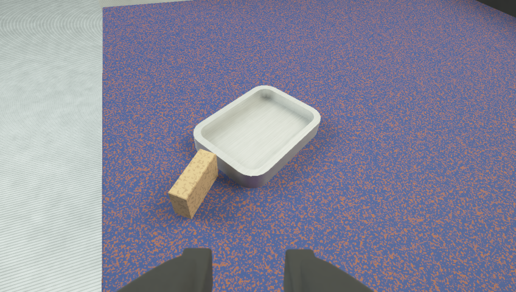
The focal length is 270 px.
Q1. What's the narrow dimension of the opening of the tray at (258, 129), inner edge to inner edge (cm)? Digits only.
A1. 8.6

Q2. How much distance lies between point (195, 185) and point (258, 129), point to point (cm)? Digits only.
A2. 12.1

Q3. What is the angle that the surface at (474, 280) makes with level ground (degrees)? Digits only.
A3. 0

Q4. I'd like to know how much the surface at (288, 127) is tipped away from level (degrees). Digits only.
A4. 0

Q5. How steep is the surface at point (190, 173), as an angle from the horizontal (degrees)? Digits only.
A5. 0

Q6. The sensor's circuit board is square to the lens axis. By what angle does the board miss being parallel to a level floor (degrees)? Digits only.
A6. 43

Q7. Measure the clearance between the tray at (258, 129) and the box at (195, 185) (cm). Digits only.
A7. 0.7

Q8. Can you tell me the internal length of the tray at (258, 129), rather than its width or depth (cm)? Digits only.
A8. 12.2

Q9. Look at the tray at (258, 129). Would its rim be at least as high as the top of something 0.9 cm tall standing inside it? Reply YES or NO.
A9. YES

